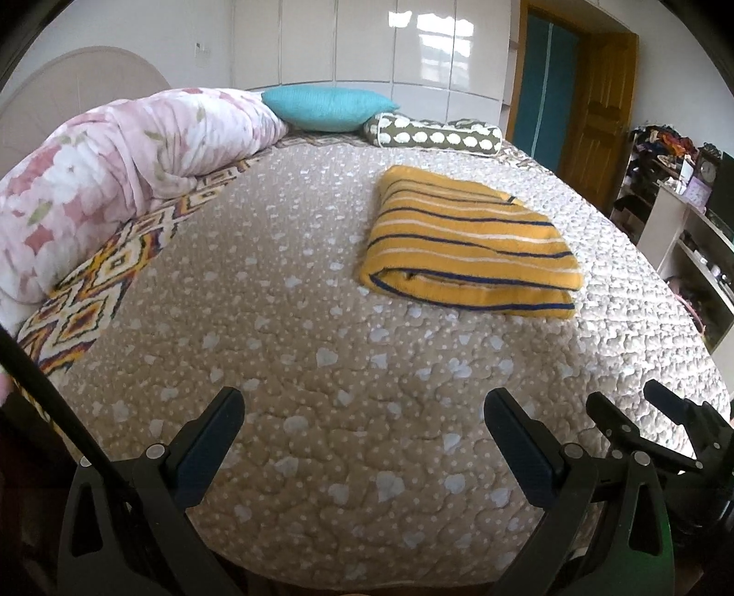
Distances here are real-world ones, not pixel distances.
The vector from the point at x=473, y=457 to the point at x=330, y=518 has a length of 91 mm.
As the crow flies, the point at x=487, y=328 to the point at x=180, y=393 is 242 mm.
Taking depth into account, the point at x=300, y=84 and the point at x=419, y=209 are 2171 mm apart.
